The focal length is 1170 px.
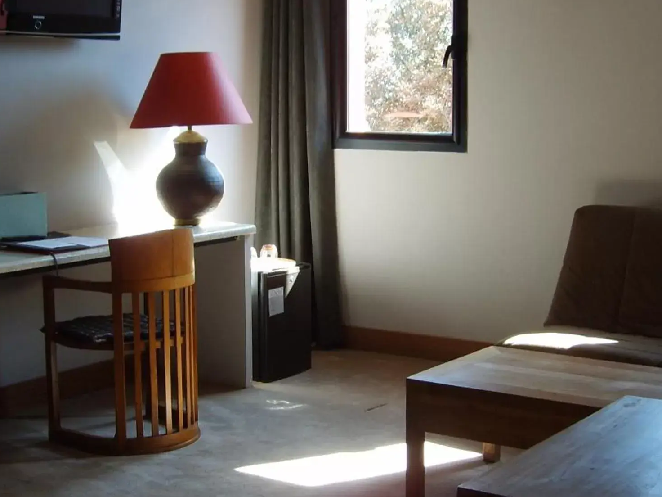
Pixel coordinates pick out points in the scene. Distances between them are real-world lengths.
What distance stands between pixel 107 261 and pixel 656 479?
3.07 metres

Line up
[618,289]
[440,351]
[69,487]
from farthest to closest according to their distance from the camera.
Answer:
[440,351]
[618,289]
[69,487]

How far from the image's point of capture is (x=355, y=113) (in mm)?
5564

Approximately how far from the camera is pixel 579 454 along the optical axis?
1.87m

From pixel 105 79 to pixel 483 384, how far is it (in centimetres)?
218

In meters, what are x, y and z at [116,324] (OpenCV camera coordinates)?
(-0.71, 0.25, 3.84)

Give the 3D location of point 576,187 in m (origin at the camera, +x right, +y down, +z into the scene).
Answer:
(1.03, -0.25, 4.93)

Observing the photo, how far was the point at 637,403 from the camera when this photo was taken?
88.2 inches

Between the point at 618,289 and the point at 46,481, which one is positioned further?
the point at 618,289

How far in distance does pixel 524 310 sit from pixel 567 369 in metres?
1.52

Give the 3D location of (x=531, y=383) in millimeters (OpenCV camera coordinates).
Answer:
(578, 388, 3406)

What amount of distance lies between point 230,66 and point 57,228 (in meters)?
1.30

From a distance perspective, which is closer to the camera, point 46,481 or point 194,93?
point 46,481

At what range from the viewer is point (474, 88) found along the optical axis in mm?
5139

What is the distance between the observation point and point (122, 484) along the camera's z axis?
365cm

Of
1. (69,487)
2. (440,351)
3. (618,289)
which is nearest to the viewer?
(69,487)

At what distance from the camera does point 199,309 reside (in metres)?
4.94

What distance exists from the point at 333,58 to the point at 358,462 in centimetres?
228

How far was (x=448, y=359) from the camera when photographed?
5.31m

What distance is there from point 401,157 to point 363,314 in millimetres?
778

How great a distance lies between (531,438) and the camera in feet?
10.6

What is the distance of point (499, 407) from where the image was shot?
3300mm

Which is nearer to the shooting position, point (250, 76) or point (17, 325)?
point (17, 325)
